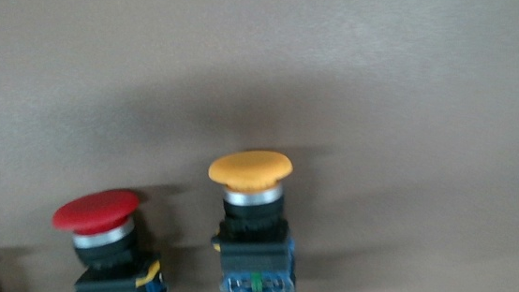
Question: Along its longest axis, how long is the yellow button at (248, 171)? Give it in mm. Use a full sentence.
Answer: The length of the yellow button at (248, 171) is about 39 millimeters.

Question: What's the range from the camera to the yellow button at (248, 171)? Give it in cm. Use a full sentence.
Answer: The camera sees the yellow button at (248, 171) at a depth of 17.1 centimeters.

